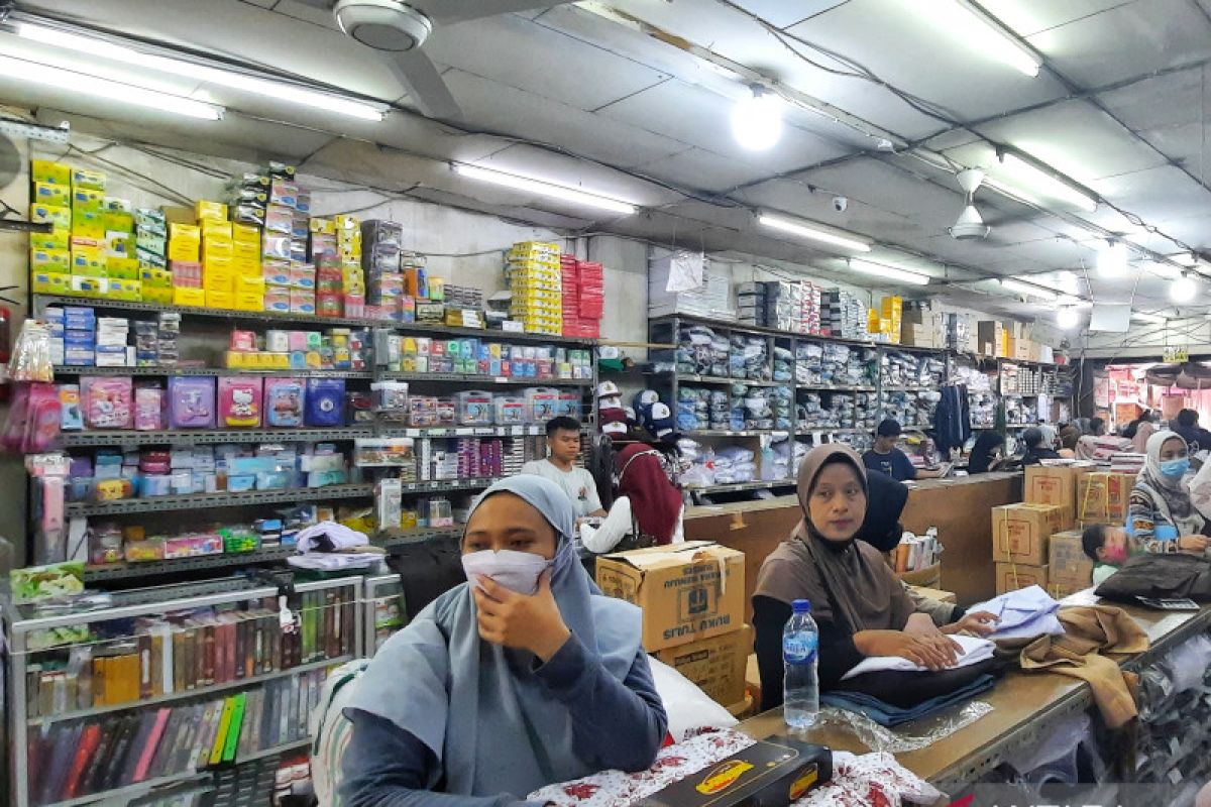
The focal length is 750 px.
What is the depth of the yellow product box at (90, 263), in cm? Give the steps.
Opposite edges: (71, 261), (105, 261)
True size ≈ 18.5 cm
Size in the image = 105 − 71 = 34 px
Distance = focal length × true size / size in the image = 750 × 18.5 / 34 = 408.1 cm
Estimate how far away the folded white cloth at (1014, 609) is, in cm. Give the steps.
Opposite edges: (967, 613), (1052, 597)
True size ≈ 28.2 cm
Size in the image = √((1052 − 967)² + (613 − 597)²) = 86 px
Distance = focal length × true size / size in the image = 750 × 28.2 / 86 = 245.9 cm
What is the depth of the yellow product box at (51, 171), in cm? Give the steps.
Opposite edges: (31, 170), (71, 175)
True size ≈ 21.6 cm
Size in the image = √((71 − 31)² + (175 − 170)²) = 40 px
Distance = focal length × true size / size in the image = 750 × 21.6 / 40 = 405.0 cm
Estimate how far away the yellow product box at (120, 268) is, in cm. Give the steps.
Opposite edges: (105, 266), (139, 268)
True size ≈ 18.9 cm
Size in the image = √((139 − 105)² + (268 − 266)²) = 34 px
Distance = focal length × true size / size in the image = 750 × 18.9 / 34 = 416.9 cm
